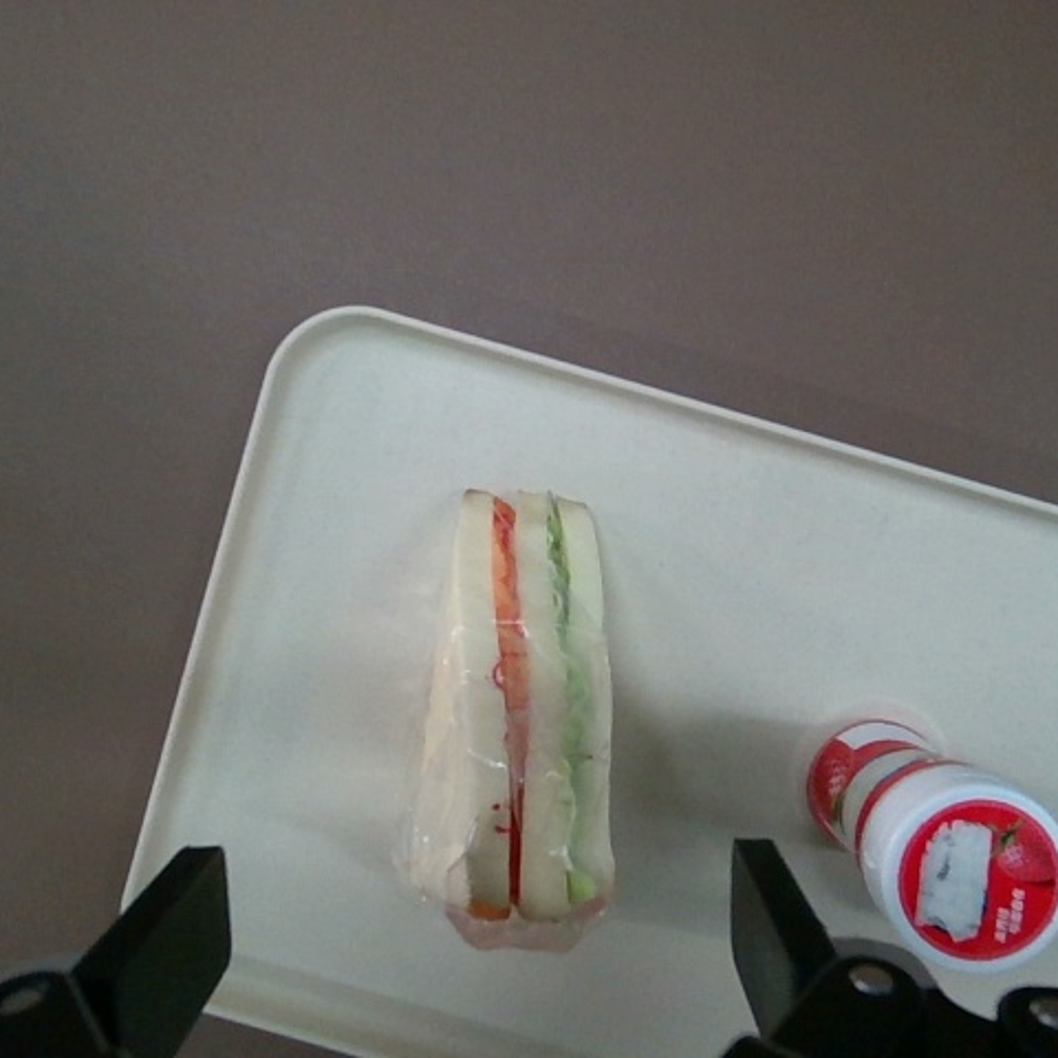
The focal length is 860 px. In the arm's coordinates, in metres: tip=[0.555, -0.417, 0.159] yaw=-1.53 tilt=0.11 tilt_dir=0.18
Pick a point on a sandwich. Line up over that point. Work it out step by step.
Sandwich: at (514, 748)
Where the gripper would land: (496, 718)
Gap right in the picture ≈ 0.005 m
Gap up in the picture ≈ -0.008 m
Picture right, in the arm's axes = (cos(yaw), sin(yaw)) = (cos(-1.53), sin(-1.53)) = (0.041, -0.999)
Picture up, in the arm's axes = (-sin(yaw), cos(yaw)) = (0.999, 0.041)
Move = gap right × picture right + gap up × picture up = 0.005 × (0.041, -0.999) + (-0.008) × (0.999, 0.041) = (-0.008, -0.005) m
Target = tip + move = (0.555, -0.417) + (-0.008, -0.005) = (0.547, -0.422) m
Distance to move = √((-0.008)² + (-0.005)²) = 0.009 m
Already lined up (within 0.02 m)? 0.009 < 0.02, so yes
